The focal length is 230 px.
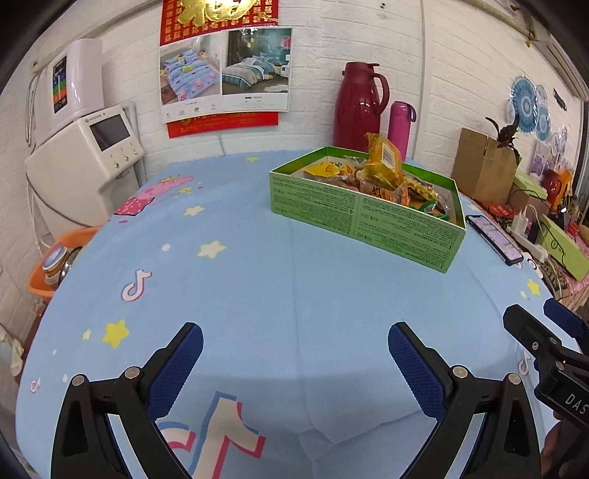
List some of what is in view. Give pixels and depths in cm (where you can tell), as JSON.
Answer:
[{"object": "green cardboard box", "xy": [368, 225], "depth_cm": 27.6}, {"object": "phone", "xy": [493, 238]}]

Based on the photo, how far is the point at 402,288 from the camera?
0.771ft

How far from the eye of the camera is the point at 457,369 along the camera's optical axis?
6.1 centimetres

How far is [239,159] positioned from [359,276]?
1.724 ft

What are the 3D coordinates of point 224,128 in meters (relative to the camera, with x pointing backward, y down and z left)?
(-0.587, -0.397, 0.215)

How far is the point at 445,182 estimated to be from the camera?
0.35 metres

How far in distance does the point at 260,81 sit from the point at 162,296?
0.61 meters

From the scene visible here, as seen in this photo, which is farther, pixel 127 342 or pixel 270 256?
pixel 270 256

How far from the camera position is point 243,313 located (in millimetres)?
214

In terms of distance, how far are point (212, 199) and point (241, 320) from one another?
0.28 meters

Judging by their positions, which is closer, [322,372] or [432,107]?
[322,372]

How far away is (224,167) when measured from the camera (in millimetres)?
559

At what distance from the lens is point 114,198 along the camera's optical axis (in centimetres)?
51.6

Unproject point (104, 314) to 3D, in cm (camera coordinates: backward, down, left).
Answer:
(-19.9, 6.8, 23.4)

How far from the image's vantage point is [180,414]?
133 millimetres

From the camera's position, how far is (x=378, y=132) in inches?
20.67

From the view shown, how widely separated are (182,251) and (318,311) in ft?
0.66

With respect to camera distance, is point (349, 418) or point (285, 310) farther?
point (285, 310)
